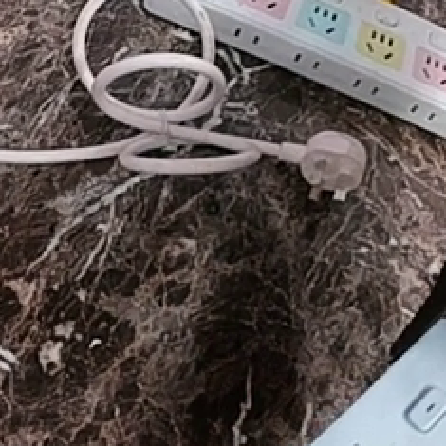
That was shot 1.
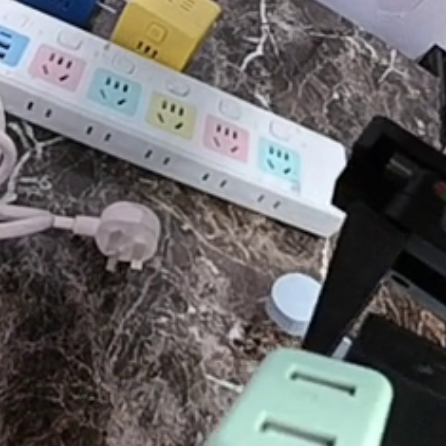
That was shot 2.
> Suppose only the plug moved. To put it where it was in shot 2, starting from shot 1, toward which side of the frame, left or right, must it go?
left
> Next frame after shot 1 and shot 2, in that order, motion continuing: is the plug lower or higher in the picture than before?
lower
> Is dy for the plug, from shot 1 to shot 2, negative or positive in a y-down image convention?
positive
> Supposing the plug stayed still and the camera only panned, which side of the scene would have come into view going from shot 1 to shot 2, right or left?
right
